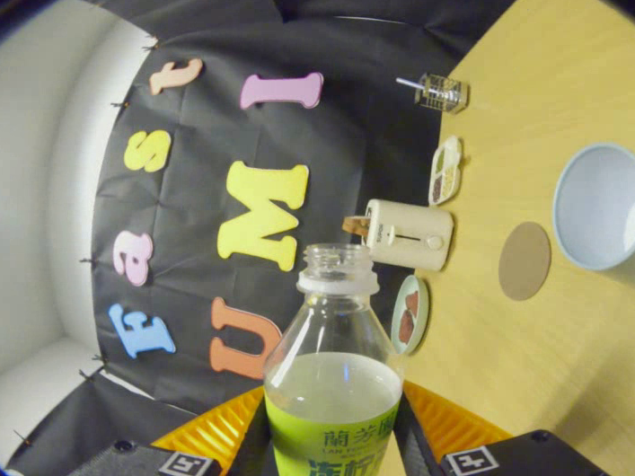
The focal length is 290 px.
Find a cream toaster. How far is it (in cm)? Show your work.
Position in the image: (410, 235)
Edges: (367, 230), (450, 241)
Size in pixels = √((450 − 367)² + (241 − 230)²) = 84 px
True size ≈ 15.3 cm
Depth = focal length × true size ÷ size in pixels = 290 × 15.3 ÷ 84 = 52.8 cm
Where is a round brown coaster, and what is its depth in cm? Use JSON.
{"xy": [525, 260], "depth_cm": 30.4}
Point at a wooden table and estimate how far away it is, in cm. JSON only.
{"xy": [560, 368], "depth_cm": 19.7}
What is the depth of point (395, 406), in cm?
10.2
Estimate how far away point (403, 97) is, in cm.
71.7
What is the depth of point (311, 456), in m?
0.09
